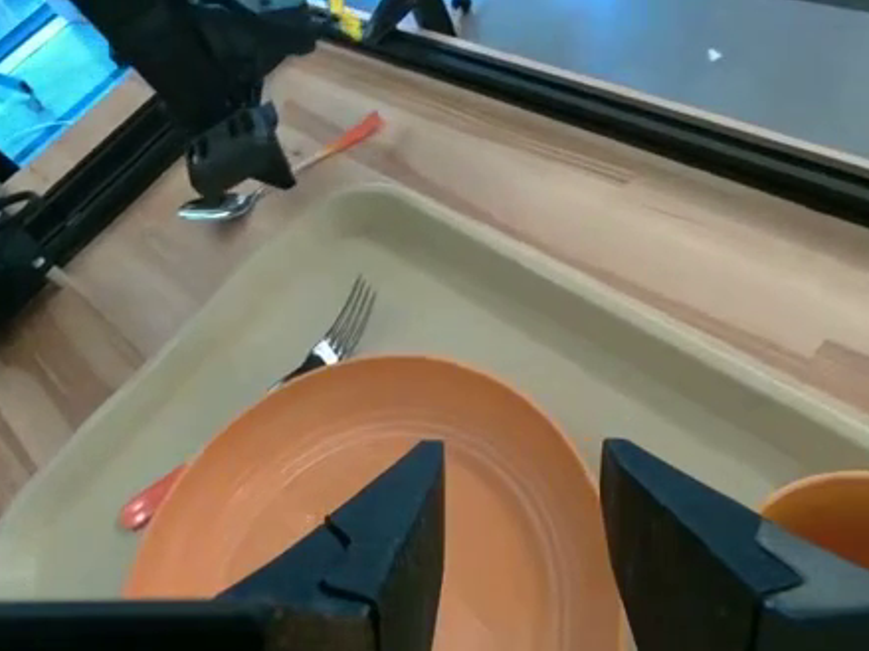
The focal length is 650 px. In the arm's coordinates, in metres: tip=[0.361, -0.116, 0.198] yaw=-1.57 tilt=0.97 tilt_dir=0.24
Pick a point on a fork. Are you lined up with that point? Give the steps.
Fork: pixel (331, 351)
Spot straight below the gripper: (652, 647)
Offset right in the image ≈ -0.162 m
Offset up in the image ≈ 0.167 m
Image right, in the arm's axes = (cos(yaw), sin(yaw)) = (cos(-1.57), sin(-1.57)) = (0.001, -1.000)
Image up, in the arm's axes = (-sin(yaw), cos(yaw)) = (1.000, 0.001)
Move = offset right × image right + offset up × image up = -0.162 × (0.001, -1.000) + 0.167 × (1.000, 0.001) = (0.167, 0.162) m
New position = tip + move = (0.361, -0.116) + (0.167, 0.162) = (0.528, 0.046) m
Distance to move = √(0.167² + 0.162²) = 0.233 m
Lined up (within 0.02 m)? 0.233 ≥ 0.02, so no
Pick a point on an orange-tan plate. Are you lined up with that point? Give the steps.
Orange-tan plate: pixel (529, 630)
Spot straight below the gripper: (652, 647)
Offset right in the image ≈ -0.052 m
Offset up in the image ≈ 0.009 m
Image right, in the arm's axes = (cos(yaw), sin(yaw)) = (cos(-1.57), sin(-1.57)) = (0.001, -1.000)
Image up, in the arm's axes = (-sin(yaw), cos(yaw)) = (1.000, 0.001)
Move = offset right × image right + offset up × image up = -0.052 × (0.001, -1.000) + 0.009 × (1.000, 0.001) = (0.009, 0.052) m
New position = tip + move = (0.361, -0.116) + (0.009, 0.052) = (0.370, -0.064) m
Distance to move = √(0.009² + 0.052²) = 0.053 m
Lined up (within 0.02 m)? 0.053 ≥ 0.02, so no
